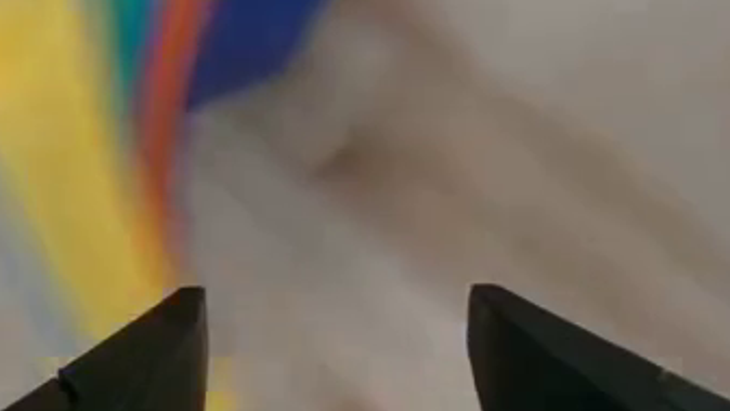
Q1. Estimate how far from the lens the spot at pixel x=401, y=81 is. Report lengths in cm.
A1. That's 16.5 cm.

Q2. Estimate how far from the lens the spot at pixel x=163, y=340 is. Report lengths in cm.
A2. That's 8.2 cm.

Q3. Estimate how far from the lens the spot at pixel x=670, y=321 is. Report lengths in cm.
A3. That's 15.2 cm.

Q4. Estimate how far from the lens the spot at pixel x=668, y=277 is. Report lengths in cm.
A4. That's 15.0 cm.

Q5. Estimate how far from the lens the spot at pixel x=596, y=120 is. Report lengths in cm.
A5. That's 14.8 cm.

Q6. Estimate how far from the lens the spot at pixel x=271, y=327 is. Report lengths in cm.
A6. That's 20.7 cm.

